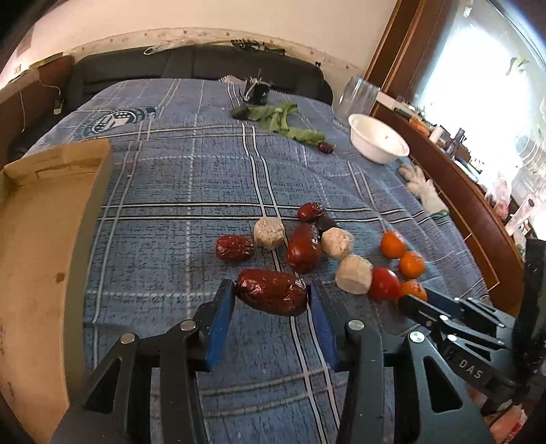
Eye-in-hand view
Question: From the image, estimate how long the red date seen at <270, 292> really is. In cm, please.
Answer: Approximately 4.0 cm

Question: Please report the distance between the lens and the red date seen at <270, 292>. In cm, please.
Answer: Approximately 10.8 cm

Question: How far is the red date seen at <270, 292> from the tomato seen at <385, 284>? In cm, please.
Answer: Approximately 11.5 cm

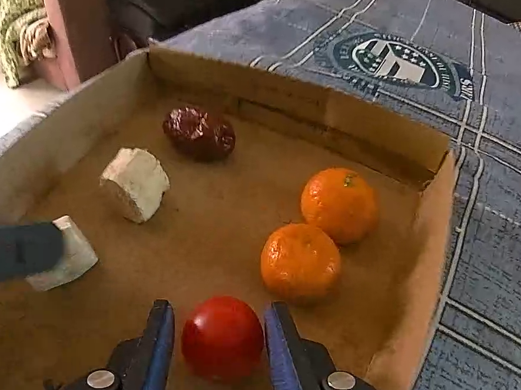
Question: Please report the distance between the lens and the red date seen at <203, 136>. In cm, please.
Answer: Approximately 18.8 cm

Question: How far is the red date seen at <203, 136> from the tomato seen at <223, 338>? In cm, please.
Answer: Approximately 11.0 cm

